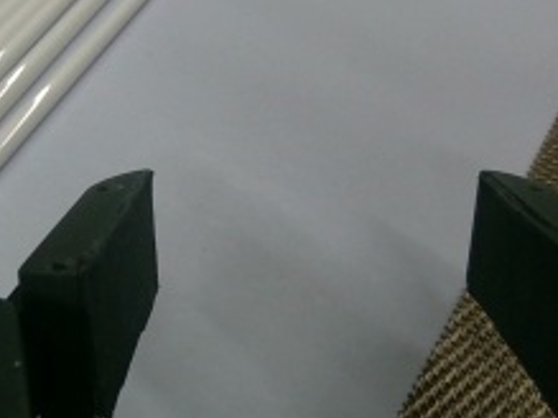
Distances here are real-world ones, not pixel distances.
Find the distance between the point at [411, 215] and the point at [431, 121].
2.6 cm

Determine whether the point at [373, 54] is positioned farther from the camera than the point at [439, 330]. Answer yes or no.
yes

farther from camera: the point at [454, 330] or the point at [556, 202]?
the point at [454, 330]

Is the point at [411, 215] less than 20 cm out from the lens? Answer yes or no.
yes

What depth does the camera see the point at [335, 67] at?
14.4 cm

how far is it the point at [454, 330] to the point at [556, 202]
4.2 cm

